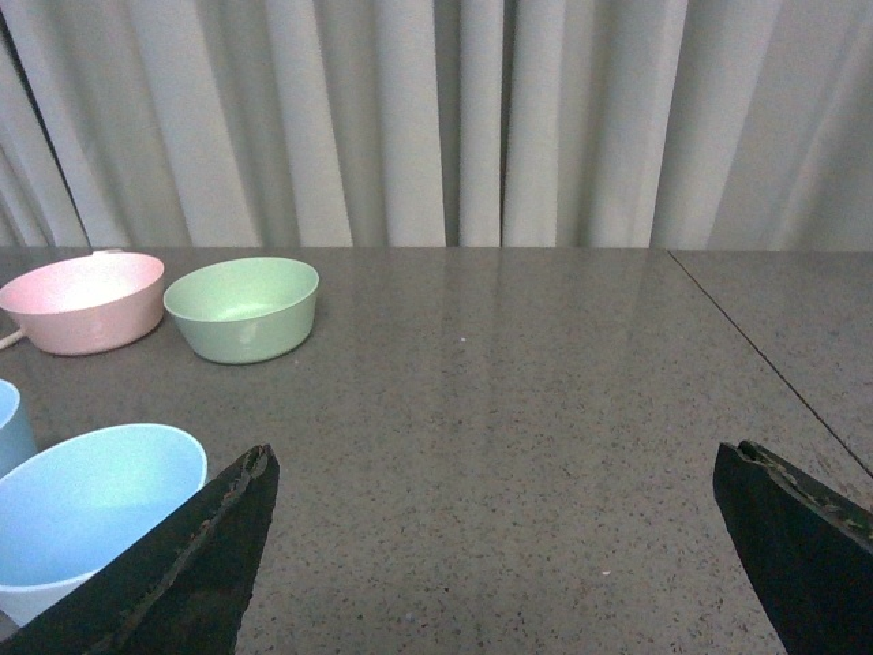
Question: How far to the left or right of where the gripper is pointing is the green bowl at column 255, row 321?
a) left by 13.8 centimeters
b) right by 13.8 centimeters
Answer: a) left by 13.8 centimeters

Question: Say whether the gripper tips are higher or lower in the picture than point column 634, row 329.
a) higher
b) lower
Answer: b) lower

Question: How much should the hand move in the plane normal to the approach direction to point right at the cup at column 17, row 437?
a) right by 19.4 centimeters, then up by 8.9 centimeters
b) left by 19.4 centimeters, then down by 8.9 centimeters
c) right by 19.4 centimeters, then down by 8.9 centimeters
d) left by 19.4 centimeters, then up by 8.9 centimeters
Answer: b) left by 19.4 centimeters, then down by 8.9 centimeters

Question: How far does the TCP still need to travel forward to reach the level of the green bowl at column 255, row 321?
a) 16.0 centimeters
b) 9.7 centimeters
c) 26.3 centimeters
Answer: c) 26.3 centimeters

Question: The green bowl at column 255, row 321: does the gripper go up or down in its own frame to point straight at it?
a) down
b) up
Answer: a) down

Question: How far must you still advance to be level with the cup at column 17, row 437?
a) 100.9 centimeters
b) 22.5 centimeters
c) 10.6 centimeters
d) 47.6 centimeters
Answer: c) 10.6 centimeters

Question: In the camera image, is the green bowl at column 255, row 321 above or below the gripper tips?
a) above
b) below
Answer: a) above

